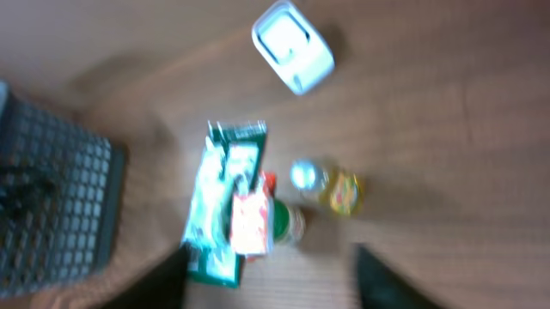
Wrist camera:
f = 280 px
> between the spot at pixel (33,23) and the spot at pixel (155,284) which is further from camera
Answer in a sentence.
It would be the spot at pixel (33,23).
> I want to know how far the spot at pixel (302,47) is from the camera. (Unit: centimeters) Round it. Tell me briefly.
46 centimetres, roughly.
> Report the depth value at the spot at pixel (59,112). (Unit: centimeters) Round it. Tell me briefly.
Estimated at 101 centimetres.
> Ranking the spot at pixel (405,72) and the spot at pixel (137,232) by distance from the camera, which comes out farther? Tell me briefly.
Probably the spot at pixel (137,232).
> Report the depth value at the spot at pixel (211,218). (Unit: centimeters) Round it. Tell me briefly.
48 centimetres from the camera.
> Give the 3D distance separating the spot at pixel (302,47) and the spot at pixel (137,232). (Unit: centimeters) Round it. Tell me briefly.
Somewhere around 53 centimetres.
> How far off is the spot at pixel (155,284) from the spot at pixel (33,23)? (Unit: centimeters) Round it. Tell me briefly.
83 centimetres
